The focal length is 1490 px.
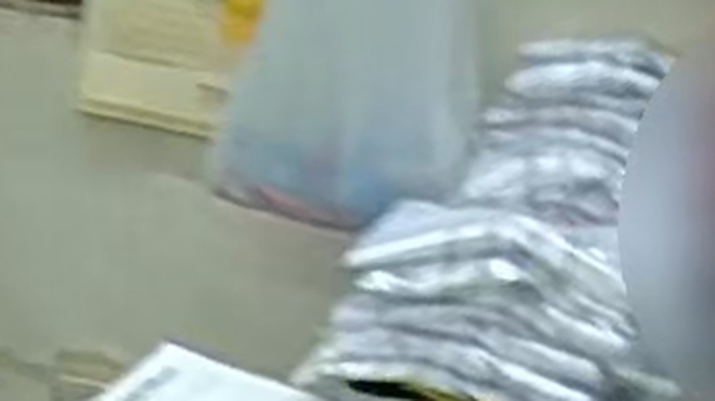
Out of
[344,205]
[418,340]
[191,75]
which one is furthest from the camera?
[191,75]

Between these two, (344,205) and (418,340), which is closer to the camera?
(418,340)

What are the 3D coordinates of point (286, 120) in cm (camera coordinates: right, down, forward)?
(-7.7, -8.6, 161.3)

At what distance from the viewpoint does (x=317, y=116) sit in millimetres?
1603

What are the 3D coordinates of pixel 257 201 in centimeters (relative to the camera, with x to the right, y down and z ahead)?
(-11.0, 0.1, 164.4)

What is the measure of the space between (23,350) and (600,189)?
1.16 metres

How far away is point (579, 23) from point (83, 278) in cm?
88.8

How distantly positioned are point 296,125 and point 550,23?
0.49m

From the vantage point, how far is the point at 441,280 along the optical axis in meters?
1.41

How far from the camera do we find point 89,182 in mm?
2295

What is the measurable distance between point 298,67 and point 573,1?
0.49 meters

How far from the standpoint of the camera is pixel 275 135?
161.9 centimetres

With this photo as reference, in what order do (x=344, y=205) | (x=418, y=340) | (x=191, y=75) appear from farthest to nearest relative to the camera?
(x=191, y=75) > (x=344, y=205) > (x=418, y=340)

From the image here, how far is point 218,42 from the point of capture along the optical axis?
2116mm

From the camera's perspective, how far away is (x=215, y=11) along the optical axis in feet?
6.89

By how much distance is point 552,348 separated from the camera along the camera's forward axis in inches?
54.72

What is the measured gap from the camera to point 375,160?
1616 millimetres

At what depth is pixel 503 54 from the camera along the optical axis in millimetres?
1991

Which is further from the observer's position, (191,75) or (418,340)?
(191,75)

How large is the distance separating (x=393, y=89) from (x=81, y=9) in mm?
777

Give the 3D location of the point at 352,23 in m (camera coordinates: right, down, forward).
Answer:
(-0.006, -0.187, 1.572)

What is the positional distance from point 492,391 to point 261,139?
1.305 ft
